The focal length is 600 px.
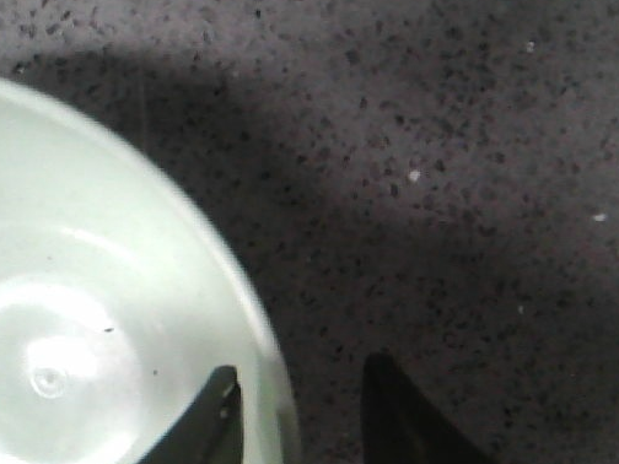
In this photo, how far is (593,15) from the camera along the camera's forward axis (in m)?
0.145

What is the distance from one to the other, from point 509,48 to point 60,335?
12.9cm

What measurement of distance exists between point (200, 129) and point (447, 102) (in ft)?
0.197

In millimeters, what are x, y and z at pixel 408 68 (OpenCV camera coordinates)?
(24, -39, 147)

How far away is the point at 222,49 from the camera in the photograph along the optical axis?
14.8cm

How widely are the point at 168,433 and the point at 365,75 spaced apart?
0.096 metres

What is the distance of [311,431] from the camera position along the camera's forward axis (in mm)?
151

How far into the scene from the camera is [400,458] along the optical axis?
0.081 m

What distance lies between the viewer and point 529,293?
0.484ft

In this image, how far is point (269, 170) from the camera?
14.9cm

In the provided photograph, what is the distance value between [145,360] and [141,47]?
3.03 inches

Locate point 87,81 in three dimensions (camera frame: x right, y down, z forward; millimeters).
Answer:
(-55, -37, 149)

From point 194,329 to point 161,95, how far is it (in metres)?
0.058

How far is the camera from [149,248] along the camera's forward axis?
0.452 feet

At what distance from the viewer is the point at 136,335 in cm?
14.9

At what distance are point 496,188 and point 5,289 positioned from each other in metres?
0.122

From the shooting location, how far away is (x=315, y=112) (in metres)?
0.148

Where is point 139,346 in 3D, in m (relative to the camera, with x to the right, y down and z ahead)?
(-0.042, 0.029, 0.149)
